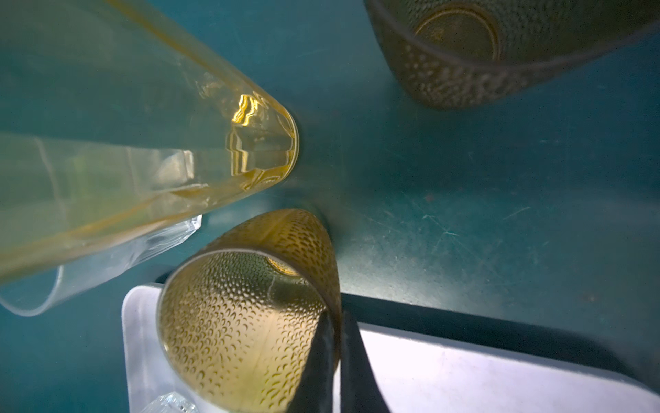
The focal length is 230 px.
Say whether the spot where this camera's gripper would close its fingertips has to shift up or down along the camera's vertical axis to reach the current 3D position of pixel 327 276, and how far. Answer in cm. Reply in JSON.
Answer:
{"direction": "up", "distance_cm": 2.0}

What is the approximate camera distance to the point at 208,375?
0.10 meters

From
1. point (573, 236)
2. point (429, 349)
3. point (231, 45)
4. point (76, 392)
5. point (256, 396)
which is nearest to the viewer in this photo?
point (256, 396)

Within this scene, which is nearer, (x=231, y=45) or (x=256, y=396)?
(x=256, y=396)

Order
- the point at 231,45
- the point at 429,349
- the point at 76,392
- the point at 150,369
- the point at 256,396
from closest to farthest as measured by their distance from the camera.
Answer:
1. the point at 256,396
2. the point at 429,349
3. the point at 231,45
4. the point at 150,369
5. the point at 76,392

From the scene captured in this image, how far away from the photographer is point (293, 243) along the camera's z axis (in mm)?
96

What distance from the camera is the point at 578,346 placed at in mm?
128

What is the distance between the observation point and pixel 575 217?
0.403ft

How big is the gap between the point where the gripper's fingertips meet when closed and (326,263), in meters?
0.02

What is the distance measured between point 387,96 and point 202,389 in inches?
6.59

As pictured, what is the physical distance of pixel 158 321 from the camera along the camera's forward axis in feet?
0.31

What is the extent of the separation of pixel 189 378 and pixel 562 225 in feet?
0.64

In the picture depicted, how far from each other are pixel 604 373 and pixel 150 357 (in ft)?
1.10

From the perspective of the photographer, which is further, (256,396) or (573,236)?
(573,236)

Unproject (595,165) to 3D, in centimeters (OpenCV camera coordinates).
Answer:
(13.6, -1.4, 11.8)

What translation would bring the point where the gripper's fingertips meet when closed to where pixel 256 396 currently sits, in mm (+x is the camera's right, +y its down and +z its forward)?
(-33, 32, 8)

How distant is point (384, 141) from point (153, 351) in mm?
275

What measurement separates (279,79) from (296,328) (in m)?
0.15

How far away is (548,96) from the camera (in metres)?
0.12

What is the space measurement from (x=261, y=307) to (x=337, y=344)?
0.07 meters

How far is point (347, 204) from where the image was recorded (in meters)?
0.16

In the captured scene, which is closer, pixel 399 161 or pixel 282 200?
pixel 399 161

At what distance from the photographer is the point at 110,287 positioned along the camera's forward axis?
233 millimetres

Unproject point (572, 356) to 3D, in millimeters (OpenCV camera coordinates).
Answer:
(135, 83, 129)

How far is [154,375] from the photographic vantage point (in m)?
0.22

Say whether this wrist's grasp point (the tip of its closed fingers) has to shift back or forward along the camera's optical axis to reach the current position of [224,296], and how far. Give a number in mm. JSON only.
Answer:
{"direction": "forward", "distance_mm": 26}

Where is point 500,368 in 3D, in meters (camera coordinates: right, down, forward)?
(0.102, 0.096, 0.138)
